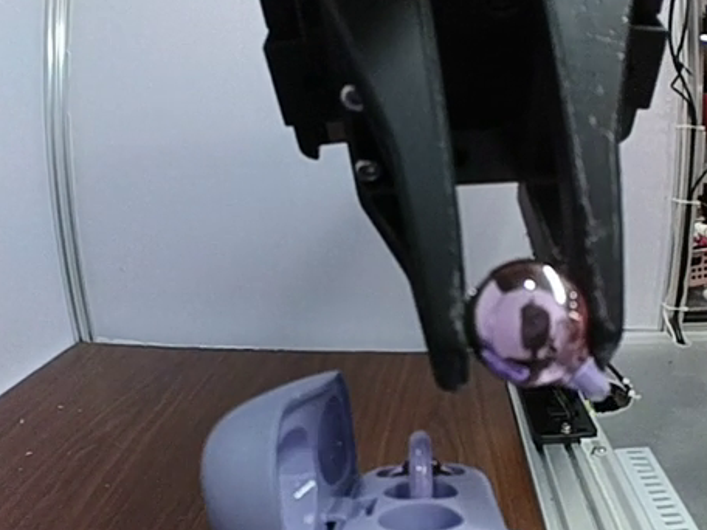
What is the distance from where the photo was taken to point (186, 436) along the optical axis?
54.2 cm

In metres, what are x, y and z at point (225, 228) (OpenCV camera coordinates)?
(-0.205, -0.058, 0.816)

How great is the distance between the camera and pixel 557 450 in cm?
47.3

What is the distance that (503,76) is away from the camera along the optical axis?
11.9cm

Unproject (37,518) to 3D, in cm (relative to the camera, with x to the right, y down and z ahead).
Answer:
(-30.3, 22.9, 39.0)

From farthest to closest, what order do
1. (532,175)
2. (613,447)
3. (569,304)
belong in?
(613,447) → (532,175) → (569,304)

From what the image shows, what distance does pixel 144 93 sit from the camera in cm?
78.8

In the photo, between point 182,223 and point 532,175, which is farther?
point 182,223

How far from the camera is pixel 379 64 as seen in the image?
0.084 metres

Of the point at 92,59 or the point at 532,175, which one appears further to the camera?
the point at 92,59

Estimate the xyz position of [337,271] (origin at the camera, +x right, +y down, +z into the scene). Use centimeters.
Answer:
(-2.5, 1.1, 80.3)

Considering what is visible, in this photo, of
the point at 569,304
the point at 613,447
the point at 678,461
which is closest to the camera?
the point at 569,304

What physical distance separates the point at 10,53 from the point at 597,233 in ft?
3.019

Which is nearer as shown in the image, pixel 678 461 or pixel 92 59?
pixel 678 461

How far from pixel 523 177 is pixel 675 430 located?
49.0cm

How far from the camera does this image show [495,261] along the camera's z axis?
753 millimetres

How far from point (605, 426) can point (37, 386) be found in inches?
29.96

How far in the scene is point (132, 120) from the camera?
80.1 cm

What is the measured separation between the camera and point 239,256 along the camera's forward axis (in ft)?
2.698

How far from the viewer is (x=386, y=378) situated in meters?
0.669

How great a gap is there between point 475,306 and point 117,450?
1.829 feet

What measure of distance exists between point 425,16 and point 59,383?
778 mm
